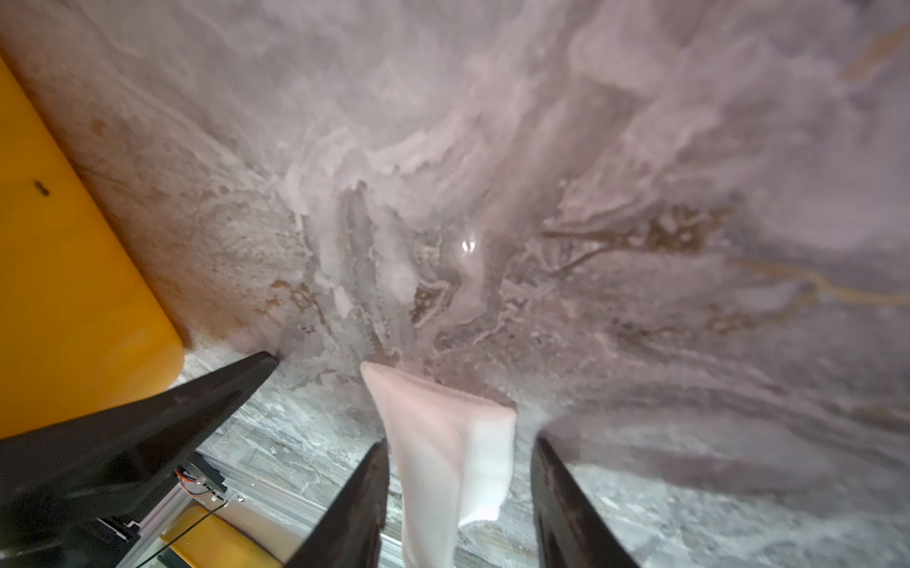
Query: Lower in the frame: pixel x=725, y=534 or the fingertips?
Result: Pixel x=725, y=534.
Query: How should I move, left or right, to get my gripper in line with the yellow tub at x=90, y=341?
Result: Left.
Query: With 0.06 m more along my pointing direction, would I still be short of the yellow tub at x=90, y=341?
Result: No.
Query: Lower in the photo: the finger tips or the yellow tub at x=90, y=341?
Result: The finger tips.
